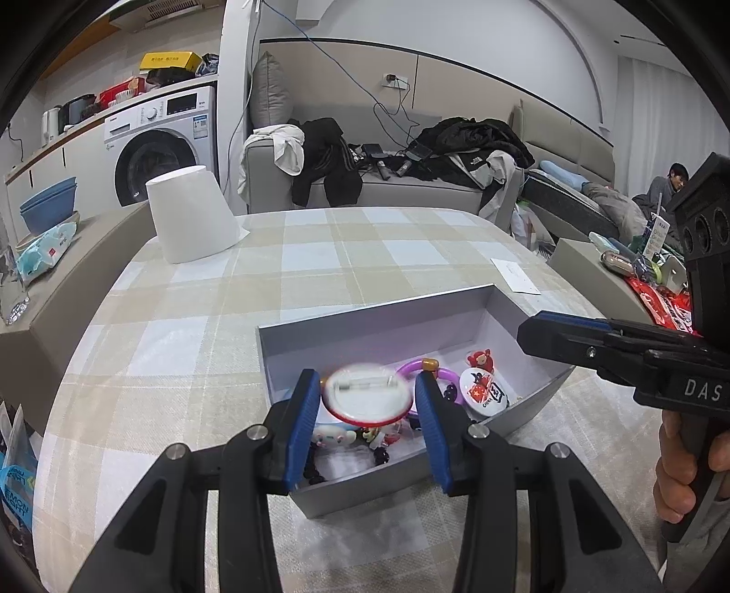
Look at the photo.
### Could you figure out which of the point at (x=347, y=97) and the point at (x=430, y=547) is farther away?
The point at (x=347, y=97)

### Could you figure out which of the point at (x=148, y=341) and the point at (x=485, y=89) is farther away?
The point at (x=485, y=89)

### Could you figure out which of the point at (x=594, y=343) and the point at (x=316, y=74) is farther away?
The point at (x=316, y=74)

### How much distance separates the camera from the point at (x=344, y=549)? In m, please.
0.11 metres

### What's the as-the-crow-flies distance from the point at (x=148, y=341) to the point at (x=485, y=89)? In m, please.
2.33 metres

